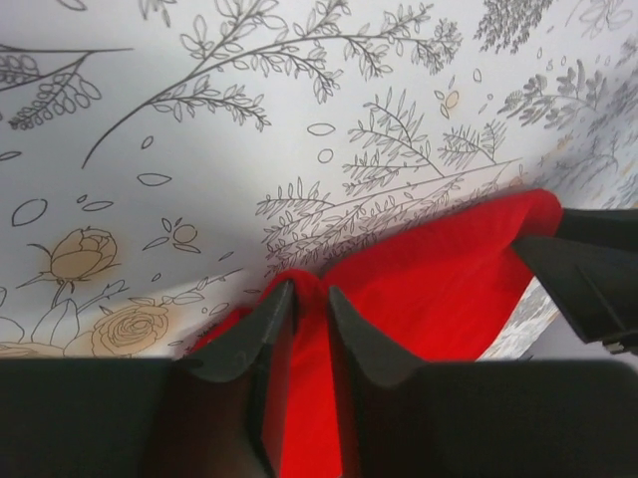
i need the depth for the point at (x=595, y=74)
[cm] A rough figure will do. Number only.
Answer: 21
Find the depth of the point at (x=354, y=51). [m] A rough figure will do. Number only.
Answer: 0.12
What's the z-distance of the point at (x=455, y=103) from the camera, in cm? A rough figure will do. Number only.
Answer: 16
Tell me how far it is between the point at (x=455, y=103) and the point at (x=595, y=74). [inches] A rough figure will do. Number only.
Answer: 4
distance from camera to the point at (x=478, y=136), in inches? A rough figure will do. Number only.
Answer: 7
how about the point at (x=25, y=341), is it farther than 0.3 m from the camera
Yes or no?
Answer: no
